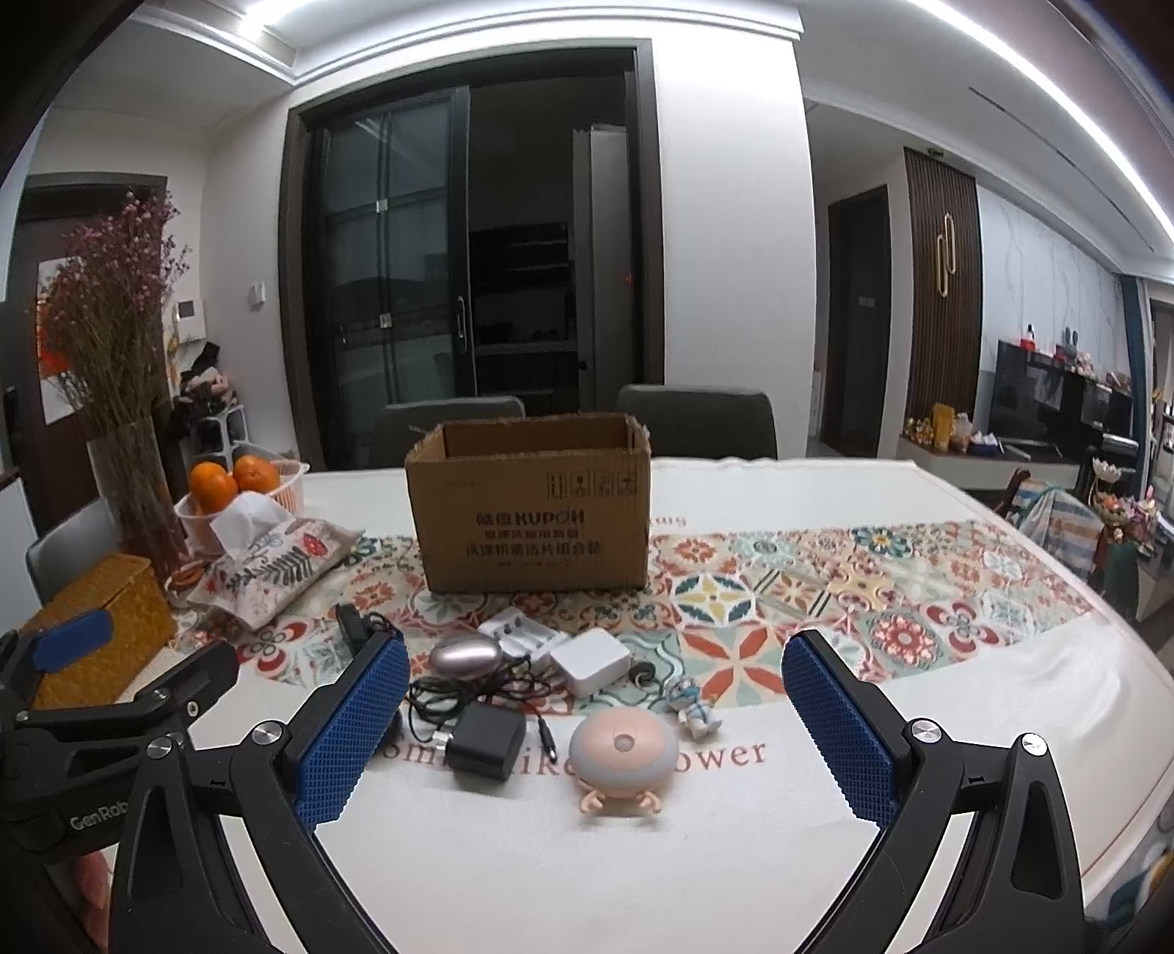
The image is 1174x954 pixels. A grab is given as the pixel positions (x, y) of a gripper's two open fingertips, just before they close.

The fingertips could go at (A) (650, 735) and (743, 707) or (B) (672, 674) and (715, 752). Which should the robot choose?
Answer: B

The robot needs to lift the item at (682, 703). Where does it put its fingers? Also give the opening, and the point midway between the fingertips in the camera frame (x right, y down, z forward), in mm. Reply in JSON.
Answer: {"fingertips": [[668, 676], [715, 751]], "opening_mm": 81, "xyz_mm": [71, 151, 303]}

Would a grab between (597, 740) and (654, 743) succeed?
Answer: No

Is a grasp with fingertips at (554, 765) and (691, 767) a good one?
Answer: Yes

